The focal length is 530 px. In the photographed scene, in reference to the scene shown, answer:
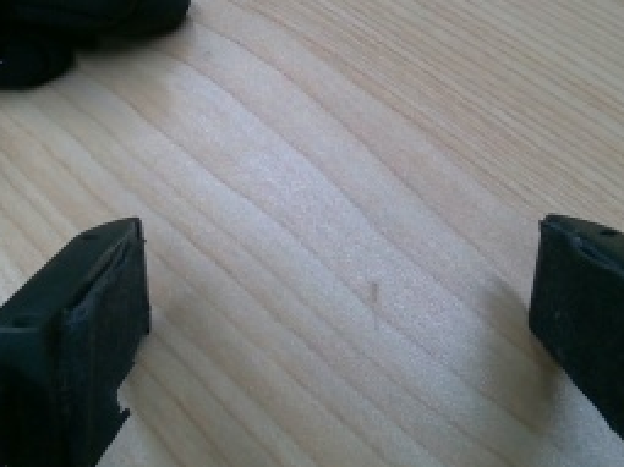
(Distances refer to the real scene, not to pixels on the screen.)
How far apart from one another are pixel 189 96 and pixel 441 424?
0.302 ft

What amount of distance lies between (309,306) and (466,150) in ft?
0.174

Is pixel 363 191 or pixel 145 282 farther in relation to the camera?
pixel 363 191

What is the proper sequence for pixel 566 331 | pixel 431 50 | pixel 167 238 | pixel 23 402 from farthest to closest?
pixel 431 50 > pixel 167 238 > pixel 566 331 > pixel 23 402

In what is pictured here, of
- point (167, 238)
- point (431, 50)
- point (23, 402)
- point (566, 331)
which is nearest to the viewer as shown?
point (23, 402)

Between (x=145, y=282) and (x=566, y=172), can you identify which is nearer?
(x=145, y=282)

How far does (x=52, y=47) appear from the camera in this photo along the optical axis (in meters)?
0.128

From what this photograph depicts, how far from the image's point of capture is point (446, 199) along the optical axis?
0.118 m

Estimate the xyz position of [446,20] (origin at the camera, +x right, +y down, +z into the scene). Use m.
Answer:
(0.037, -0.058, 0.144)

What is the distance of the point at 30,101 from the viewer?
127 millimetres

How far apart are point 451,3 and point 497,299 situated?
3.43 inches

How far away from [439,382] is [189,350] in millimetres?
47

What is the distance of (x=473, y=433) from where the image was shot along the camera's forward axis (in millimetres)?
96

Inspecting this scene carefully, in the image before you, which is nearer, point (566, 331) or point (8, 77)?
point (566, 331)

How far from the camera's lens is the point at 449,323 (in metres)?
0.105

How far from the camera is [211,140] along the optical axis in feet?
0.405

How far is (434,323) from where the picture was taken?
105 millimetres

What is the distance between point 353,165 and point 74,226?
6.3 centimetres

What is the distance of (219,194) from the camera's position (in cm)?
11.7

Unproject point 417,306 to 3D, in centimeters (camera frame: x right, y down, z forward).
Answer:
(2.1, 1.4, 10.7)

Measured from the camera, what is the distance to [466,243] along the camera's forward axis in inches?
4.47

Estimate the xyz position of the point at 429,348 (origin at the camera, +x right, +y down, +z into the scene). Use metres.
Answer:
(0.022, 0.022, 0.103)

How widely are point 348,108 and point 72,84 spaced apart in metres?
0.070
